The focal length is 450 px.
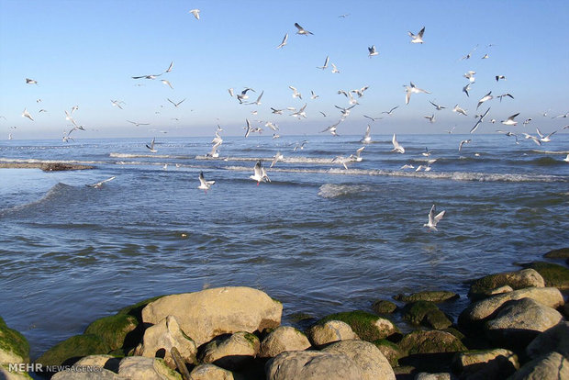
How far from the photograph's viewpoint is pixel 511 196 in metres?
17.6

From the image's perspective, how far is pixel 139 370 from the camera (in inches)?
177

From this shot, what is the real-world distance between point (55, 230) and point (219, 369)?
30.1ft

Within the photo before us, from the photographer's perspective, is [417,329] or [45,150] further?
[45,150]

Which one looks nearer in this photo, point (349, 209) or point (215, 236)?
point (215, 236)

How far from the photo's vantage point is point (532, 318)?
581 cm

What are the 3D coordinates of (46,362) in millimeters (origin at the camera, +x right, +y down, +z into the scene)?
(-2792, 2018, 5270)

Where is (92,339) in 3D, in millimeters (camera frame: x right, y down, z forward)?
(-2386, 1851, 5578)

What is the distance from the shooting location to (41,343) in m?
5.89

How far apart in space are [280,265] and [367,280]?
1.85 meters

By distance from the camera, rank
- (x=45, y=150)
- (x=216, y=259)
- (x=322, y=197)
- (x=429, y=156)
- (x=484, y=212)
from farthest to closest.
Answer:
(x=45, y=150)
(x=429, y=156)
(x=322, y=197)
(x=484, y=212)
(x=216, y=259)

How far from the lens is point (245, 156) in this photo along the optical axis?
1784 inches

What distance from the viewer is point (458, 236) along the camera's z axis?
38.3 ft

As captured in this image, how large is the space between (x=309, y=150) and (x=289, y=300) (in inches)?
1692

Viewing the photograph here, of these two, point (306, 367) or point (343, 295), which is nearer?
point (306, 367)

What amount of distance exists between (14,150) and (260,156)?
43274mm

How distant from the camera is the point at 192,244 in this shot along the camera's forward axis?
35.9 feet

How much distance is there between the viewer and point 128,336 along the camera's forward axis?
19.6ft

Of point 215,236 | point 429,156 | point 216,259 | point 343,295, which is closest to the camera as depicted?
point 343,295

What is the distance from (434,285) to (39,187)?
803 inches

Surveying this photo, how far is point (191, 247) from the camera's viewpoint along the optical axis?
420 inches

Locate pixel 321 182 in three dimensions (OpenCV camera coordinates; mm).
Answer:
(2047, -430, 24750)

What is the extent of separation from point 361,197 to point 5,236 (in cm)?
1222
